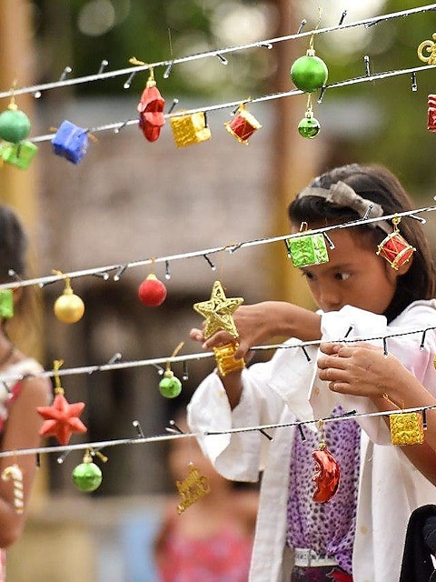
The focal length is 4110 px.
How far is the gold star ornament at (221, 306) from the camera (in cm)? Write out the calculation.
Opposite edges: (216, 280), (216, 332)
Real size ≈ 5.7 cm
Apparent size = 332 - 280 = 52 px
Distance = focal length * real size / apparent size = 4110 * 5.7 / 52 = 450.5 cm
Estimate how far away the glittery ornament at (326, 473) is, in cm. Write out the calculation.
Opposite edges: (325, 443), (325, 503)
Real size ≈ 6.5 cm
Apparent size = 503 - 443 = 60 px
Distance = focal length * real size / apparent size = 4110 * 6.5 / 60 = 445.2 cm
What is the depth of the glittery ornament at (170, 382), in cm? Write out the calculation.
Opposite edges: (170, 370), (170, 399)
Real size ≈ 3.2 cm
Apparent size = 399 - 370 = 29 px
Distance = focal length * real size / apparent size = 4110 * 3.2 / 29 = 453.5 cm
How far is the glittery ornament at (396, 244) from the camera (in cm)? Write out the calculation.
Opposite edges: (391, 221), (411, 262)
Real size ≈ 4.9 cm
Apparent size = sqrt((411 - 391)^2 + (262 - 221)^2) = 46 px
Distance = focal length * real size / apparent size = 4110 * 4.9 / 46 = 437.8 cm
